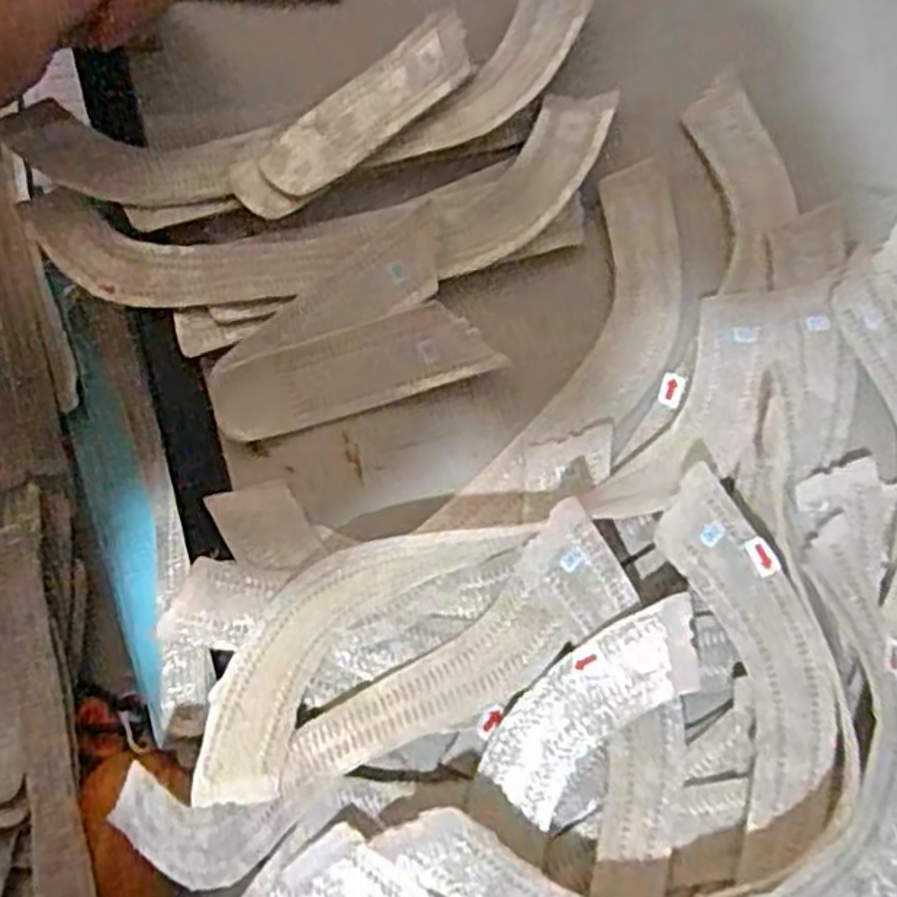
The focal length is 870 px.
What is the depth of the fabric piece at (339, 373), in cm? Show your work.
Endpoints: (214, 414), (480, 331)
Physical size ≈ 9.4 cm
Apparent size = √((480 − 214)² + (414 − 331)²) = 279 px
Depth = focal length × physical size ÷ apparent size = 870 × 9.4 ÷ 279 = 29.3 cm
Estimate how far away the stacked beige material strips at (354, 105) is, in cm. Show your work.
Endpoints: (242, 206), (465, 34)
Physical size ≈ 10.1 cm
Apparent size = √((465 − 242)² + (206 − 34)²) = 282 px
Depth = focal length × physical size ÷ apparent size = 870 × 10.1 ÷ 282 = 31.2 cm
